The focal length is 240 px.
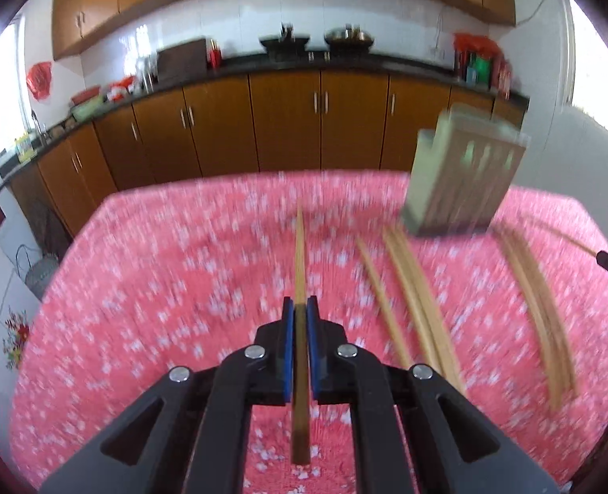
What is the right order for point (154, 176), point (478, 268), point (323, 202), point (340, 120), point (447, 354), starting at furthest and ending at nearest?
point (154, 176), point (340, 120), point (323, 202), point (478, 268), point (447, 354)

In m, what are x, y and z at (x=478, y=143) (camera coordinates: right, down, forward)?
(0.166, -0.098, 0.171)

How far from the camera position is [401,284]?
0.216 metres

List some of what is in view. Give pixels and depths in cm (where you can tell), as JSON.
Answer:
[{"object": "bamboo chopstick", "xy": [300, 259]}, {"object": "perforated utensil holder", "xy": [460, 180], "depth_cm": 20.6}, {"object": "pink flowered tablecloth", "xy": [150, 287], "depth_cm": 21.3}]

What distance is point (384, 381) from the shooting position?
6.3 cm

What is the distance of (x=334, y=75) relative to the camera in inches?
41.42

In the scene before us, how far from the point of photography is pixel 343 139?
1.334 metres

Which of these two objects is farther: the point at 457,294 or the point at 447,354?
the point at 457,294

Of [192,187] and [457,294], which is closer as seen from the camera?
[457,294]

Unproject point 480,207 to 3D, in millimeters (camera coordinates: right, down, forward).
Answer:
(213, -47, 235)

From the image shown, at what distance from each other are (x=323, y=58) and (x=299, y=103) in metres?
0.359

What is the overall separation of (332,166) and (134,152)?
136.1 centimetres

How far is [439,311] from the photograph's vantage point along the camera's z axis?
190 mm

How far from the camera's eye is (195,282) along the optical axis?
220 millimetres

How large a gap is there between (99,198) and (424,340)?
6.371 feet

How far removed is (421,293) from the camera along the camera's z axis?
205 millimetres

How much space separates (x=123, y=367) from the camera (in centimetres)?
15.0

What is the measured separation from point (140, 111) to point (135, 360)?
1.572 m
